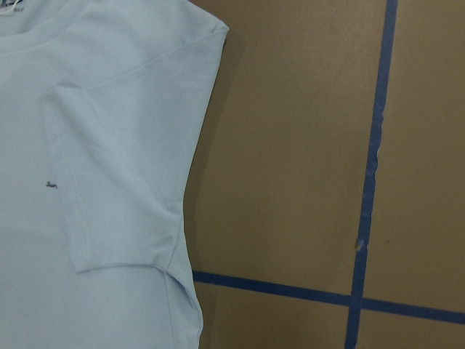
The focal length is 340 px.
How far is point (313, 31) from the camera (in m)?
0.320
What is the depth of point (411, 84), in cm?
30.7
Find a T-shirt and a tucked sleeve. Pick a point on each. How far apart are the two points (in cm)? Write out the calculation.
T-shirt: at (107, 80), depth ≈ 33.5 cm
Tucked sleeve: at (123, 132), depth ≈ 32.5 cm
Difference across the image ≈ 5.7 cm
Depth difference = 33.5 - 32.5 = 1.0 cm
Straight-line distance = √(difference across the image² + depth difference²) = √(5.7² + 1.0²) = 5.8 cm
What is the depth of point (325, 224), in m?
0.305
